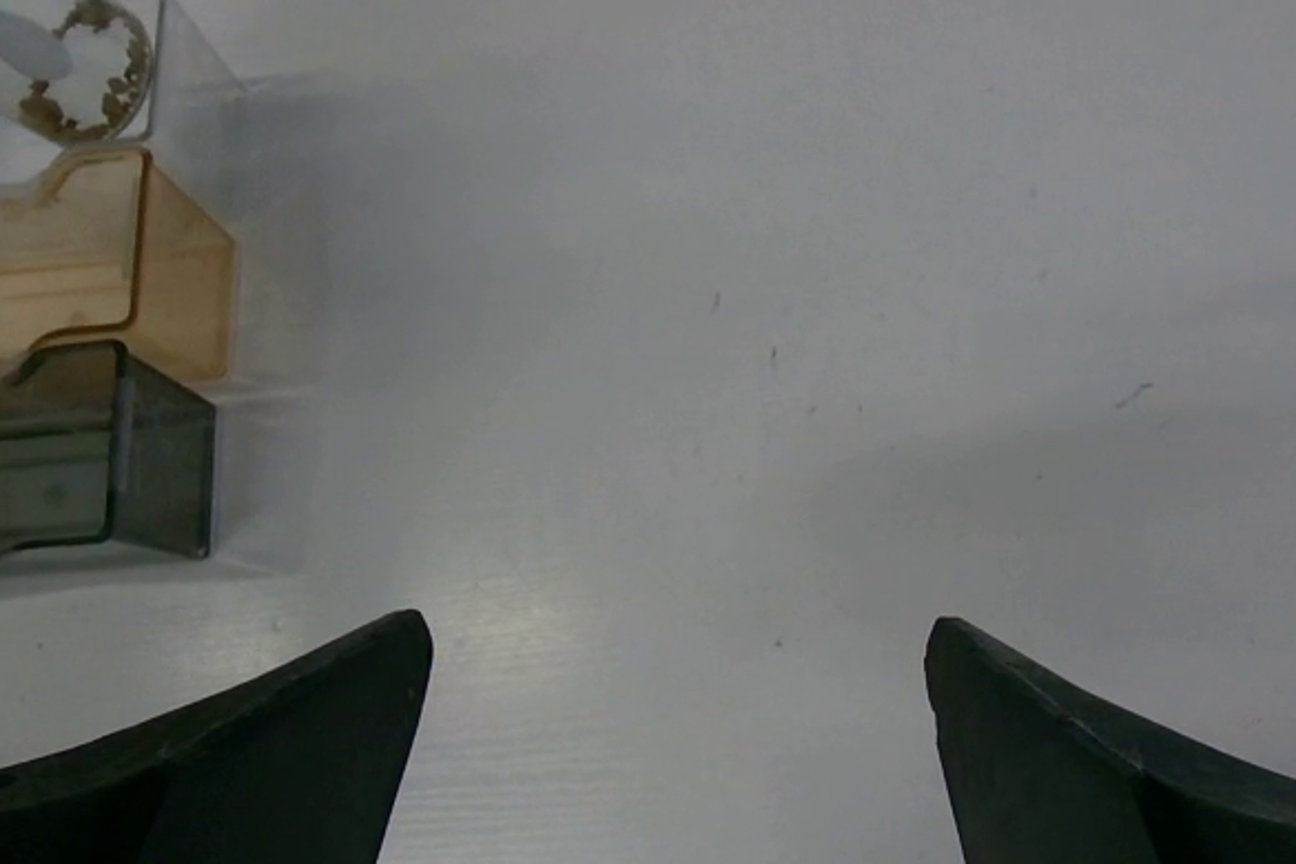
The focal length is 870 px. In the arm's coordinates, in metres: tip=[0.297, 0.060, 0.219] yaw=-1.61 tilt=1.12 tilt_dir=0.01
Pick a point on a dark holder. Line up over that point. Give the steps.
Dark holder: pixel (83, 397)
Where the gripper would land: (752, 694)
Error right in the picture ~ -0.271 m
Error up in the picture ~ 0.118 m
Picture right, in the arm's axes = (cos(yaw), sin(yaw)) = (cos(-1.61), sin(-1.61)) = (-0.039, -0.999)
Picture up, in the arm's axes = (-sin(yaw), cos(yaw)) = (0.999, -0.039)
Move = error right * picture right + error up * picture up = -0.271 * (-0.039, -0.999) + 0.118 * (0.999, -0.039) = (0.128, 0.266) m
New position = tip + move = (0.297, 0.060) + (0.128, 0.266) = (0.425, 0.326) m
Length of the move = sqrt(0.128**2 + 0.266**2) = 0.295 m
Lined up before the move (within 0.02 m)? 0.295 >= 0.02, so no
